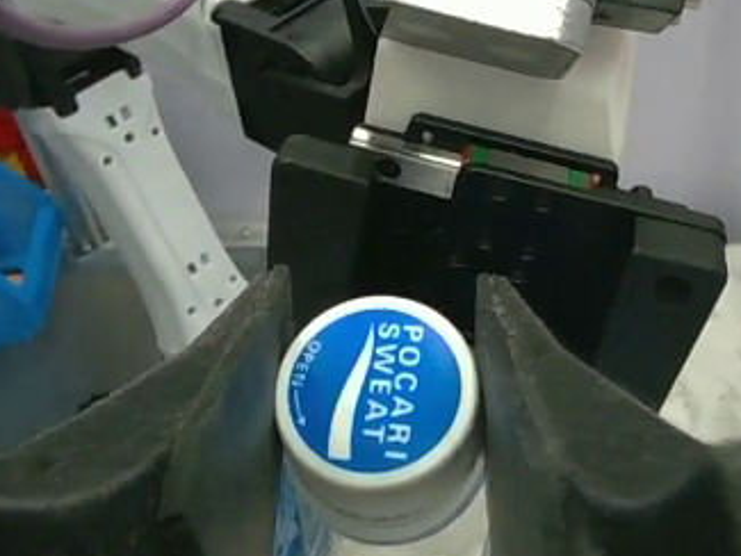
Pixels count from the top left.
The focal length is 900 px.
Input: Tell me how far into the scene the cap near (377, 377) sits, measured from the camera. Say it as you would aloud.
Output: Twelve centimetres.
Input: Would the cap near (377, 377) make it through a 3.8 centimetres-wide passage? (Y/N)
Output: Y.
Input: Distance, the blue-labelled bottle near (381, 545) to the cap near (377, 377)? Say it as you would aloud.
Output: Three centimetres.
